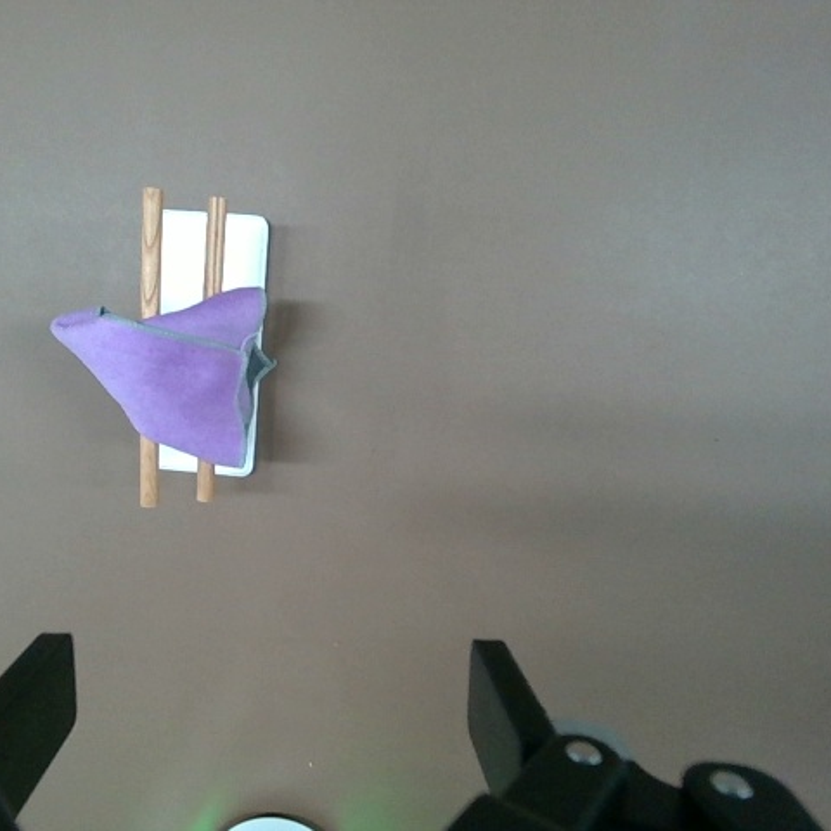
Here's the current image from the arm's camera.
- Estimate the distance between the fingertips and the towel located at (x=173, y=373).
- About 14 inches from the towel located at (x=173, y=373).
- how far forward must the claw go to be level with the rack located at (x=215, y=251)
- Looks like 14 inches.
- side-to-side offset of the rack located at (x=215, y=251) from fingertips
- Best guess: 3 inches to the left.
- Which way, up or down in the wrist camera picture, should the jaws move so they point straight at the rack located at (x=215, y=251)?
- Up in the wrist-cam view.
